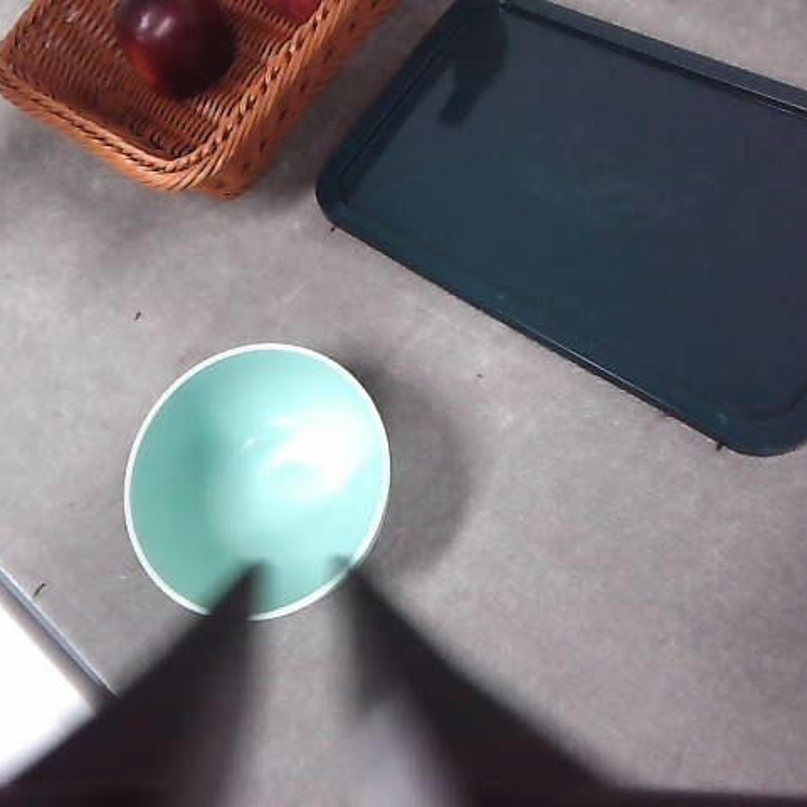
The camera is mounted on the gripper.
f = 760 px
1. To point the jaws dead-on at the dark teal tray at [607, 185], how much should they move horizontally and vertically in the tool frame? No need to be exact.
0.15 m right / 0.04 m up
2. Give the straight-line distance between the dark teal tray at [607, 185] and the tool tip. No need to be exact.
0.31 m
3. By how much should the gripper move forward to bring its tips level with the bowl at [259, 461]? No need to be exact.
0.24 m
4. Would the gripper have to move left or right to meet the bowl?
left
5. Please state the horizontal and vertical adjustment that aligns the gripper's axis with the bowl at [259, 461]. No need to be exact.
0.02 m left / 0.09 m down
